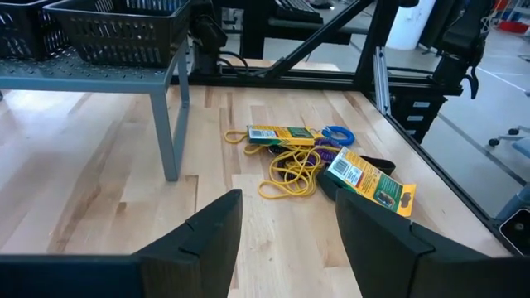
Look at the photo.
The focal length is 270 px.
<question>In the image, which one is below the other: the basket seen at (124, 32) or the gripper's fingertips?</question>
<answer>the gripper's fingertips</answer>
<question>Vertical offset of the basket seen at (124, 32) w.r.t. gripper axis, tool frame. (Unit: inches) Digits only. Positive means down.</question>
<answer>-3.0</answer>
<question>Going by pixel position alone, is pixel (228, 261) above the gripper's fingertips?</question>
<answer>no</answer>
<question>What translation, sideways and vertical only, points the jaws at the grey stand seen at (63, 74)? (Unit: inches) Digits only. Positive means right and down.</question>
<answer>[-8.0, -1.5]</answer>
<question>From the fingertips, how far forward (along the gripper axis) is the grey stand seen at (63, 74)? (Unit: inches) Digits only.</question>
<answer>6.5</answer>
